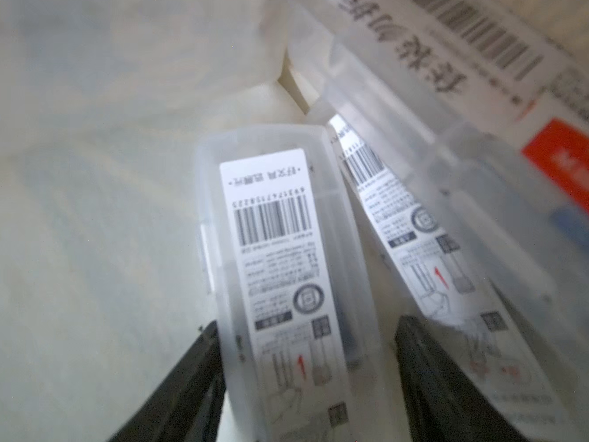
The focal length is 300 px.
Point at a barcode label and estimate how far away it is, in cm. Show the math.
Location: (270, 220)
Edge pixels: (237, 228), (308, 211)
Size in pixels = √((308 − 237)² + (228 − 211)²) = 73 px
Actual size ≈ 2.2 cm
Depth = focal length × actual size ÷ size in pixels = 300 × 2.2 ÷ 73 = 9.0 cm
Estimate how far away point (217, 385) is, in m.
0.086
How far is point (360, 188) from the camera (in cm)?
11.2
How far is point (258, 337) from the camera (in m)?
0.084
